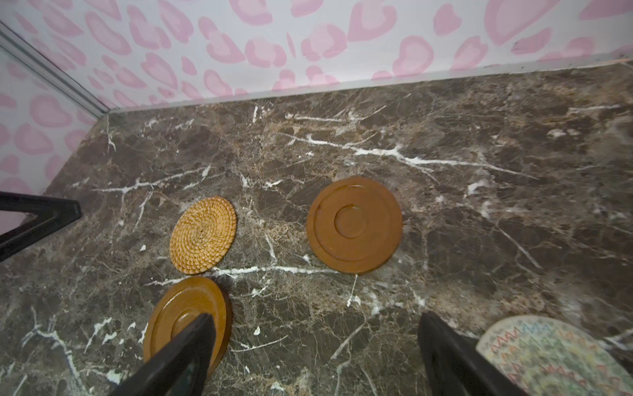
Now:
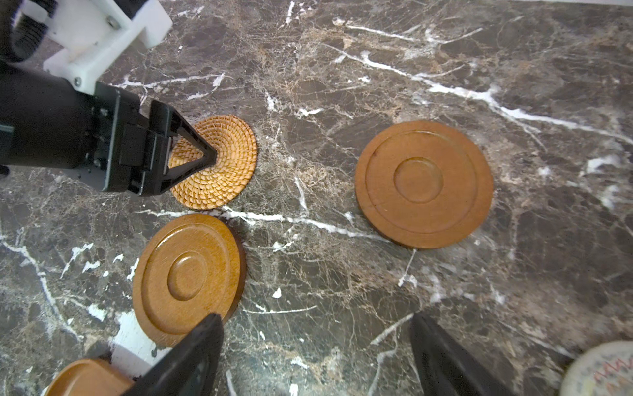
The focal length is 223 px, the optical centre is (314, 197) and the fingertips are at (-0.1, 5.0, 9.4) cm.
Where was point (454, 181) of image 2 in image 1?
[375, 218]
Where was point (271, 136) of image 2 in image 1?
[246, 206]
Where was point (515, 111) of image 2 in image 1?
[414, 159]
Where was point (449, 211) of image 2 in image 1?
[374, 240]
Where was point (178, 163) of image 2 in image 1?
[177, 240]
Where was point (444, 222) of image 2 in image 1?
[371, 250]
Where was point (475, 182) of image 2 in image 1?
[389, 216]
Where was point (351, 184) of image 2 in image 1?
[306, 232]
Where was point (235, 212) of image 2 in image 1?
[222, 270]
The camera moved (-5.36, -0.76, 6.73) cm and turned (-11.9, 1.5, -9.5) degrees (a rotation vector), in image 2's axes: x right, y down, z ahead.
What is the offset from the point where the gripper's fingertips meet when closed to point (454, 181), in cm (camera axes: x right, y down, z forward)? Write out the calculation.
In image 1: (375, 218)
Lens distortion: small
With the camera's turn undone = (375, 218) rotated by (11.9, -1.5, 9.5) degrees = (368, 181)
Disparity in x = 368 - 454 = -86 px
Pixels from centre = 368 - 314 = 54 px
Depth = (focal length * move right - pixels from centre * move ahead) / disparity = (223 * (-5.36) - 54 * 6.73) / (-86) = (-1195.28 - 363.42) / (-86) = -1558.7 / (-86) = 18.1 cm
Right of the camera = (x - centre x) * depth / focal length = (454 - 314) * 18.1 / 223 = 11.4 cm
Down from the camera = (y - centre y) * depth / focal length = (181 - 197) * 18.1 / 223 = -1.3 cm
From the fingertips = (right, down, depth) - fingertips = (11.4, -1.3, 18.1) - (-0.1, 5.0, 9.4) = (11.5, -6.3, 8.7) cm
Would closing now pinch that exact spot? no
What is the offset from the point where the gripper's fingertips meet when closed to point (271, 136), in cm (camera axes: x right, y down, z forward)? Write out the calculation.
In image 1: (246, 206)
Lens distortion: small
With the camera's turn undone = (246, 206) rotated by (11.9, -1.5, 9.5) degrees = (242, 147)
Disparity in x = 242 - 271 = -29 px
Pixels from centre = 242 - 314 = -72 px
Depth = (focal length * move right - pixels from centre * move ahead) / disparity = (223 * (-5.36) - (-72) * 6.73) / (-29) = (-1195.28 - (-484.56)) / (-29) = -710.72 / (-29) = 24.5 cm
Right of the camera: about -4.7 cm
Down from the camera: about -6.2 cm
From the fingertips = (right, down, depth) - fingertips = (-4.7, -6.2, 24.5) - (-0.1, 5.0, 9.4) = (-4.6, -11.2, 15.1) cm
Would closing now pinch that exact spot? no
